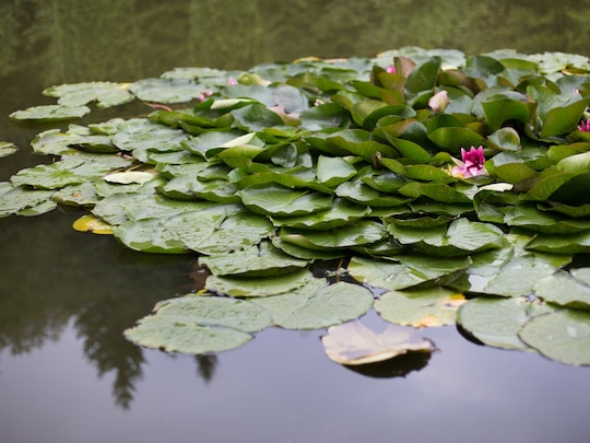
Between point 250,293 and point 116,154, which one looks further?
point 116,154

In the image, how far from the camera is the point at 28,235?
2.10 meters

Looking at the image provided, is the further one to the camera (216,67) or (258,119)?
(216,67)

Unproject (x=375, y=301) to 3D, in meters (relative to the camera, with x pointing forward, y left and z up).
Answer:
(1.65, -0.19, -0.19)

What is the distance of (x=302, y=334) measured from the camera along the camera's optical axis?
1574 mm

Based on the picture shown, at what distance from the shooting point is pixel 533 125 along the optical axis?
2.42 m

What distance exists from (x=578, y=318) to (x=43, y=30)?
505 cm

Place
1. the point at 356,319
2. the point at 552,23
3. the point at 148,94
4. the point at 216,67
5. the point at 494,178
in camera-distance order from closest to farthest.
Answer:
the point at 356,319 < the point at 494,178 < the point at 148,94 < the point at 216,67 < the point at 552,23

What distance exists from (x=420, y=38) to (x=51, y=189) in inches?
133

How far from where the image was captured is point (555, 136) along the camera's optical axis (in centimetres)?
239

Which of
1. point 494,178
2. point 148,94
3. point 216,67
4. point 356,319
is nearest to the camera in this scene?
point 356,319

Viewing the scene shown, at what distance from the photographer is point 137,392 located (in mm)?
1428

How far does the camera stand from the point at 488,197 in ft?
6.71

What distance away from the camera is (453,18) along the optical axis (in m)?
5.67

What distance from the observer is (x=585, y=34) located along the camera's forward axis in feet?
15.9

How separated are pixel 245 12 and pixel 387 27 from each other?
1378 mm

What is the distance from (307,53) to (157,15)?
198 centimetres

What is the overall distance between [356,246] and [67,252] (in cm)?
85

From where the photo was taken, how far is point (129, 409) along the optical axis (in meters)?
1.38

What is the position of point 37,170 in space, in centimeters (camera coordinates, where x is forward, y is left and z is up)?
(250, 95, 19)

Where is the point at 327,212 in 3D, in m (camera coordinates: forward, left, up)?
(1.97, -0.09, 0.03)

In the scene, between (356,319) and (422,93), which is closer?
(356,319)

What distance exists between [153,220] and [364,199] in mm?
634
